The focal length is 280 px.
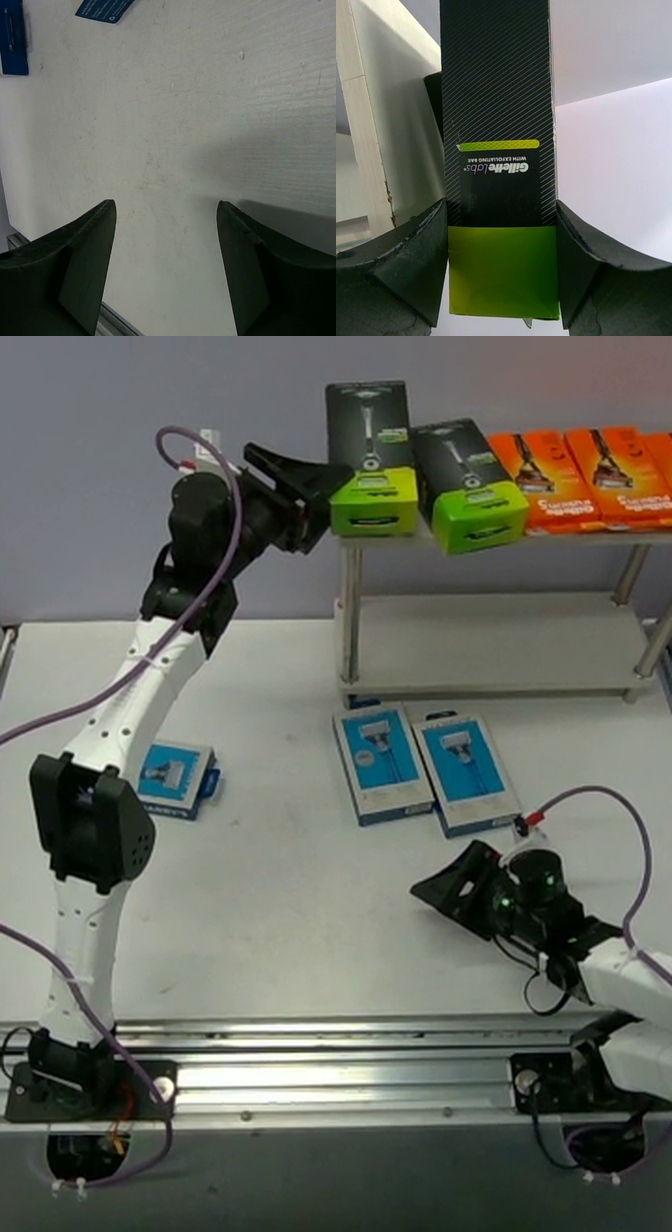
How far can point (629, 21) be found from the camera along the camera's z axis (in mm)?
386

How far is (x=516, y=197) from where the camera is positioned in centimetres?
12.8

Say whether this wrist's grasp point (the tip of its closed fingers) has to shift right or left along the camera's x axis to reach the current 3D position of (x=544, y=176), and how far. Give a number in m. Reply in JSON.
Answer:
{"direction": "right", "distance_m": 0.019}

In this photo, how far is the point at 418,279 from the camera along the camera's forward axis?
0.287ft

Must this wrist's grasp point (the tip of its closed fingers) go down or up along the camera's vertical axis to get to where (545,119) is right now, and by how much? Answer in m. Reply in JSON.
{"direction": "up", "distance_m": 0.041}

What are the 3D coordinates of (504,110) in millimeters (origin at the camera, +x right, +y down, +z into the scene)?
(1, -27, 131)

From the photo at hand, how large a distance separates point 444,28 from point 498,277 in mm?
122

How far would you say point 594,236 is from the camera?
3.57 inches

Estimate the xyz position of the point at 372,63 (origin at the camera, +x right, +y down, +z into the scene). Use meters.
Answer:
(-0.078, -0.062, 0.165)

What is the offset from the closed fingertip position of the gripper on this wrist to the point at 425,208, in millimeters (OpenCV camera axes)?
(-52, 8, 35)

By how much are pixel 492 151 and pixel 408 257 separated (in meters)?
0.065

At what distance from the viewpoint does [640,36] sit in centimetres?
44.3

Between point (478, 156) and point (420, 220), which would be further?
point (478, 156)

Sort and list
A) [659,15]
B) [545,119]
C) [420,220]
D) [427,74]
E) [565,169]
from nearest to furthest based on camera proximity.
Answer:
1. [420,220]
2. [545,119]
3. [427,74]
4. [659,15]
5. [565,169]

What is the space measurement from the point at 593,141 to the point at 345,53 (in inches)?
25.80

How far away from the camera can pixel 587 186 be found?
28.43 inches

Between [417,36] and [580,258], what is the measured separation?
24.1 centimetres

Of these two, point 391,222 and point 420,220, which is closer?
point 420,220

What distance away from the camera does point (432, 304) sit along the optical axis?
10.3 centimetres

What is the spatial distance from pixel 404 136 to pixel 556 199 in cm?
11.0

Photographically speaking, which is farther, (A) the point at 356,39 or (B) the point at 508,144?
(A) the point at 356,39

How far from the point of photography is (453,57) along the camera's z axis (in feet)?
0.442

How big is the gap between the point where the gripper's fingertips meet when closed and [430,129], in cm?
10.8

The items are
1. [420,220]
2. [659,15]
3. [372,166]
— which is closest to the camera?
[420,220]

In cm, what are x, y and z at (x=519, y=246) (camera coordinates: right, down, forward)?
(0.7, 3.6, 12.7)

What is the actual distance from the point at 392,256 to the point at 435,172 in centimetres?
14.5

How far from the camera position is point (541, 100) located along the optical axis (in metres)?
0.129
